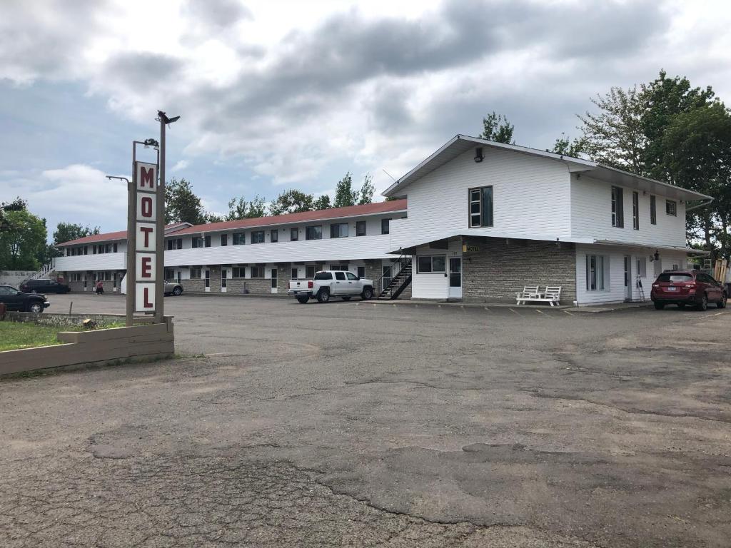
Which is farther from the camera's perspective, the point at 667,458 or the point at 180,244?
the point at 180,244

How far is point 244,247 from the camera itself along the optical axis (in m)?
47.4

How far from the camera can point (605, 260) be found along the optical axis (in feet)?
85.1

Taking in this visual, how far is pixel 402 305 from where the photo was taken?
1067 inches

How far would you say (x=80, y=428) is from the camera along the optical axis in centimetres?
586

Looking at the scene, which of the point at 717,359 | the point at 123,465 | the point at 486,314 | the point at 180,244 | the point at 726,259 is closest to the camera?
the point at 123,465

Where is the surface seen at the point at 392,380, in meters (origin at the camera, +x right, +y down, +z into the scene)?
(0.42, 1.64, 8.40)

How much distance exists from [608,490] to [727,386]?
5.06m

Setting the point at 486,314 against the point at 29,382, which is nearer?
the point at 29,382

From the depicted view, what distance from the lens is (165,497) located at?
12.9 ft

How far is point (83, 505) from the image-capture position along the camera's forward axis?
150 inches

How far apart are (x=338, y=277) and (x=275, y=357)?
21668mm

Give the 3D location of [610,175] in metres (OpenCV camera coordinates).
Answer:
(11.32, -4.53, 25.28)

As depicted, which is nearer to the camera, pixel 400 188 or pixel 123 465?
pixel 123 465

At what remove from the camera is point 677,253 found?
32875mm

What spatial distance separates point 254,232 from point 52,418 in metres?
43.2

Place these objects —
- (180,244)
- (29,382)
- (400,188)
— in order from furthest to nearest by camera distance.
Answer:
1. (180,244)
2. (400,188)
3. (29,382)

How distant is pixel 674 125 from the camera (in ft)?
132

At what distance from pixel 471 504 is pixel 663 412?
378cm

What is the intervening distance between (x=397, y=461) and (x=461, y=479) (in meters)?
0.63

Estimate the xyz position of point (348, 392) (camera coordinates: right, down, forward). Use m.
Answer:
(-0.23, 1.64, 7.54)

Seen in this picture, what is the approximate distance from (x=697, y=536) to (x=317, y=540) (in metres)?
2.30

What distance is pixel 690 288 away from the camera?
2228 cm
